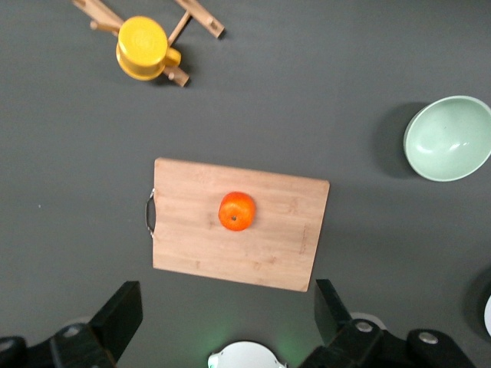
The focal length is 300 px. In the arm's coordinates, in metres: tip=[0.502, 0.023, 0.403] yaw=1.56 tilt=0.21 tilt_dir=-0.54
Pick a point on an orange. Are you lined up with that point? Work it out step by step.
Orange: at (238, 206)
Where the gripper would land: (265, 162)
Error right in the image ≈ -0.044 m
Error up in the image ≈ -0.066 m
Image right, in the arm's axes = (cos(yaw), sin(yaw)) = (cos(1.56), sin(1.56)) = (0.011, 1.000)
Image up, in the arm's axes = (-sin(yaw), cos(yaw)) = (-1.000, 0.011)
Move = error right × image right + error up × image up = -0.044 × (0.011, 1.000) + (-0.066) × (-1.000, 0.011) = (0.066, -0.045) m
New position = tip + move = (0.502, 0.023) + (0.066, -0.045) = (0.568, -0.022) m
Distance to move = √(0.066² + (-0.045)²) = 0.080 m
Lined up (within 0.02 m)? 0.080 ≥ 0.02, so no
